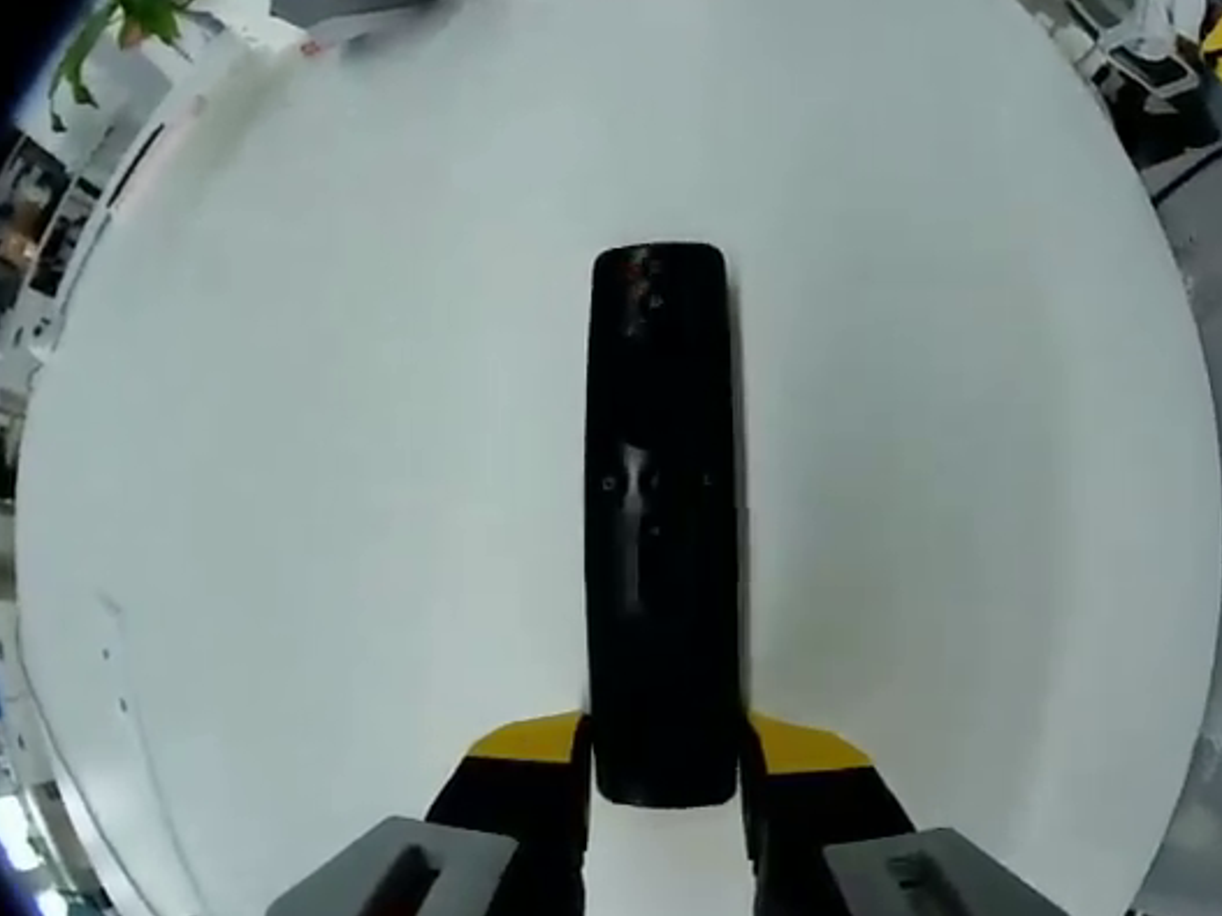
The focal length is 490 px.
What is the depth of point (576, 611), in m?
0.124
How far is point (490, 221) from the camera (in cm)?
14.0
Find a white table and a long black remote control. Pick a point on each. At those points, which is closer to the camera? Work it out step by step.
White table: at (325, 481), depth ≈ 13.1 cm
Long black remote control: at (662, 515), depth ≈ 10.6 cm
Comparison: 10.6 < 13.1
Closer to the camera: long black remote control
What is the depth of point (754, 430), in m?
0.129
